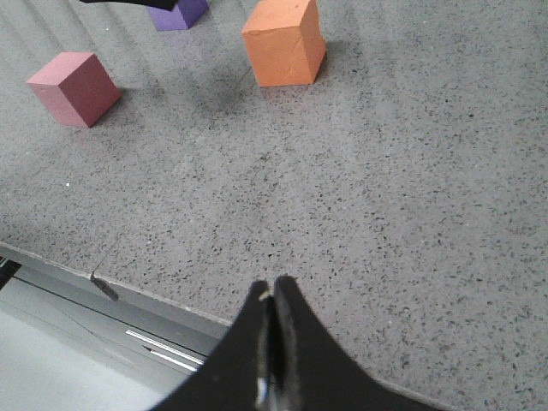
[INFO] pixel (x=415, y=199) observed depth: 0.295 m.
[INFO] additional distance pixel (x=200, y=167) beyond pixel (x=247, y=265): 0.085 m.
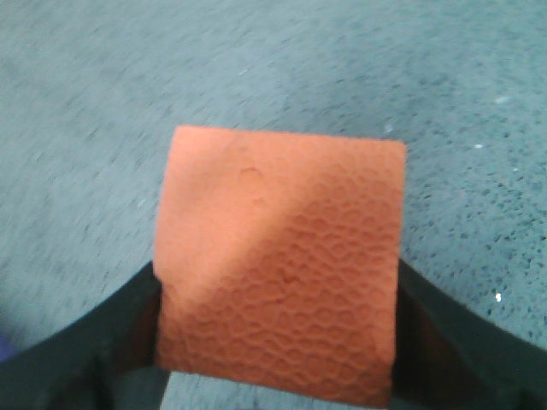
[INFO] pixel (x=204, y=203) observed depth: 0.098 m.
